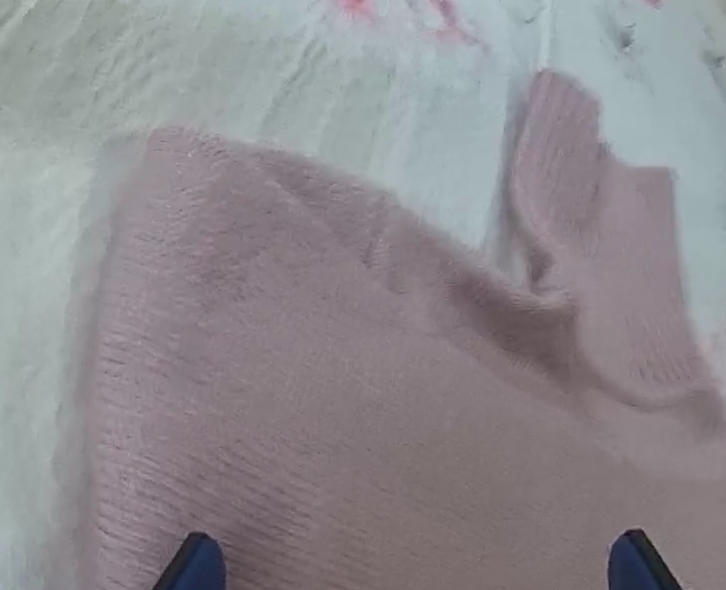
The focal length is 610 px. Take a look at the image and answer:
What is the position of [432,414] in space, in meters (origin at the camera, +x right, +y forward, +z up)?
(0.021, 0.179, -0.036)

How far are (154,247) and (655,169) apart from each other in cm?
34.2

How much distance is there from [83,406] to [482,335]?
14.3cm

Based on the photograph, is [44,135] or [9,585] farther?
[44,135]

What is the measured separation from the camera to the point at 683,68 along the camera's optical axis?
53.2cm

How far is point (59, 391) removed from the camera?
115mm

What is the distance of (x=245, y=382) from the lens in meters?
0.140

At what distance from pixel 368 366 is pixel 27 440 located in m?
0.094

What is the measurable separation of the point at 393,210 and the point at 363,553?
0.112 meters

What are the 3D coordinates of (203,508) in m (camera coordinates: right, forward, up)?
(-0.035, 0.122, -0.044)

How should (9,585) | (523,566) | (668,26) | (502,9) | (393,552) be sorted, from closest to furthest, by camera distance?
1. (9,585)
2. (393,552)
3. (523,566)
4. (502,9)
5. (668,26)

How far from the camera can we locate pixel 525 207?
0.870ft

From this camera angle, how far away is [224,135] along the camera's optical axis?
0.165 meters

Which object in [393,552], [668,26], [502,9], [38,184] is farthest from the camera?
[668,26]

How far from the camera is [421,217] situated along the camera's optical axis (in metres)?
0.216

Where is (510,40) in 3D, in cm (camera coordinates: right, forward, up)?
(7.7, 31.0, 14.3)

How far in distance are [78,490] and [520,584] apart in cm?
14.0

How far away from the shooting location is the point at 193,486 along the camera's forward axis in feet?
0.401

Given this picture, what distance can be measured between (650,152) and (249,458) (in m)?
0.379

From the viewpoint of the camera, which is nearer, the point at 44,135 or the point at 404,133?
the point at 44,135

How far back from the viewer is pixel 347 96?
20.7 cm

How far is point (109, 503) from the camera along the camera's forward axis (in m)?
0.111

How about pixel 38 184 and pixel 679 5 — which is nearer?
pixel 38 184
